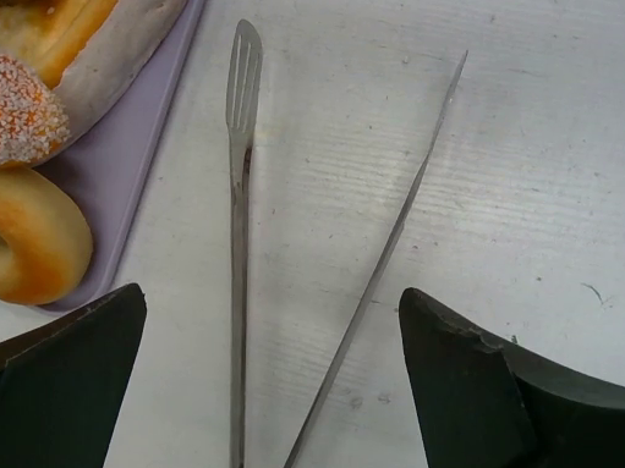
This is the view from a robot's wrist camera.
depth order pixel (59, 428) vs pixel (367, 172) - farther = Pixel (367, 172).
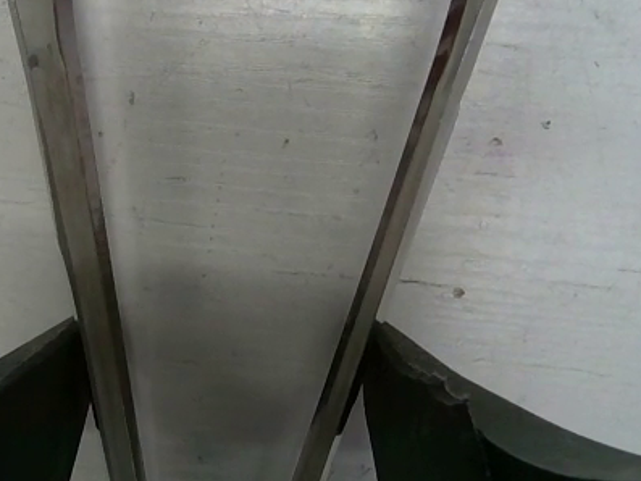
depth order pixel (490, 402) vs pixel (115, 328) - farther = Pixel (115, 328).
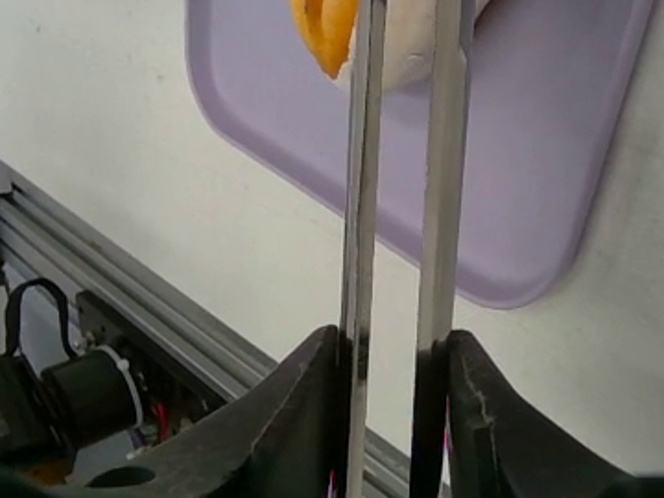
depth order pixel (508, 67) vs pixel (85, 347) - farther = Pixel (85, 347).
